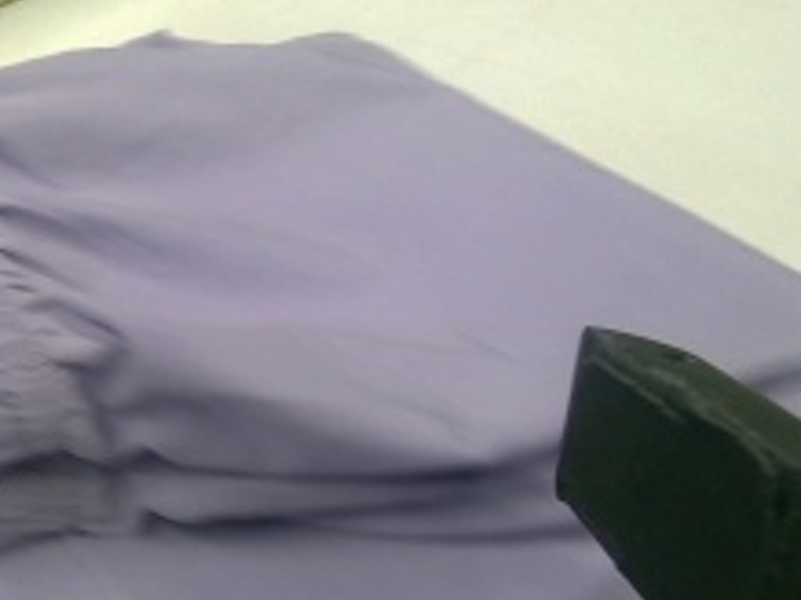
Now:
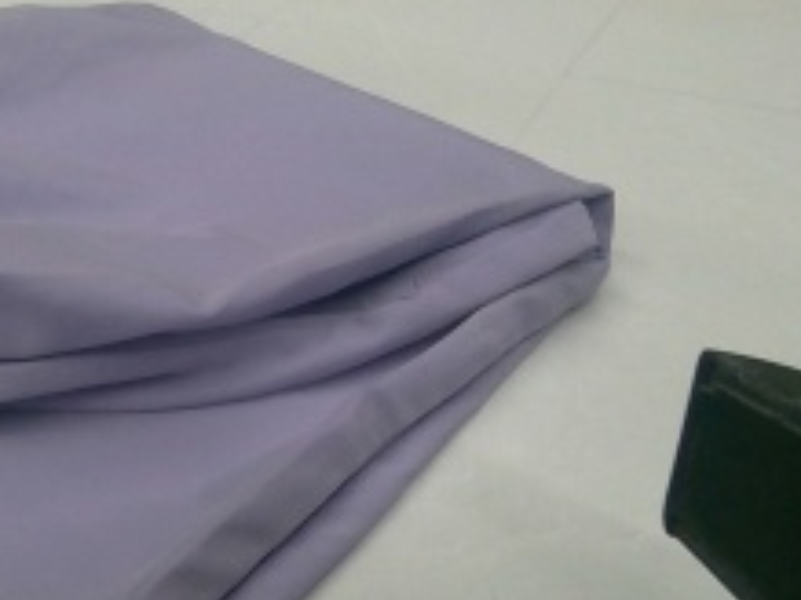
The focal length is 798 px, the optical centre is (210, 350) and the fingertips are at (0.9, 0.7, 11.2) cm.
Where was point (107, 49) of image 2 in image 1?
[331, 99]
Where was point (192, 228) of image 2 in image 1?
[440, 333]
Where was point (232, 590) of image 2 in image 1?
out of view
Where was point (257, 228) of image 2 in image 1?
[513, 340]
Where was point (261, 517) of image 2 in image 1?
out of view
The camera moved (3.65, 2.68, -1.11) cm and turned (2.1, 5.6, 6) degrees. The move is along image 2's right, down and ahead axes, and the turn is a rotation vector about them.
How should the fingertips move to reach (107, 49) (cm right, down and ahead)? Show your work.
In image 1: (331, 99)
Lens distortion: small
Corrected for the turn = (331, 99) rotated by (-2.1, -5.6, -6) degrees = (227, 126)
Disparity in x = 227 - 107 = 120 px
Pixels from centre = 227 - 210 = 17 px
Depth = (focal length * move right - pixels from centre * move ahead) / disparity = (798 * 3.65 - 17 * (-1.11)) / 120 = (2912.7 - (-18.87)) / 120 = 2931.57 / 120 = 24.4 cm
Right of the camera = (x - centre x) * depth / focal length = (107 - 210) * 24.4 / 798 = -3.1 cm
Down from the camera = (y - centre y) * depth / focal length = (49 - 350) * 24.4 / 798 = -9.2 cm
Offset = (right, down, depth) - fingertips = (-3.1, -9.2, 24.4) - (0.9, 0.7, 11.2) = (-4.0, -9.9, 13.2) cm
Is that point where the fingertips would close? no
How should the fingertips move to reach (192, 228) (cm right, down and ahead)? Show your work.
In image 1: (440, 333)
Lens distortion: small
Corrected for the turn = (440, 333) rotated by (-2.1, -5.6, -6) degrees = (356, 343)
Disparity in x = 356 - 192 = 164 px
Pixels from centre = 356 - 210 = 146 px
Depth = (focal length * move right - pixels from centre * move ahead) / disparity = (798 * 3.65 - 146 * (-1.11)) / 164 = (2912.7 - (-162.06)) / 164 = 3074.76 / 164 = 18.7 cm
Right of the camera = (x - centre x) * depth / focal length = (192 - 210) * 18.7 / 798 = -0.4 cm
Down from the camera = (y - centre y) * depth / focal length = (228 - 350) * 18.7 / 798 = -2.9 cm
Offset = (right, down, depth) - fingertips = (-0.4, -2.9, 18.7) - (0.9, 0.7, 11.2) = (-1.3, -3.6, 7.5) cm
Is that point where the fingertips would close? no
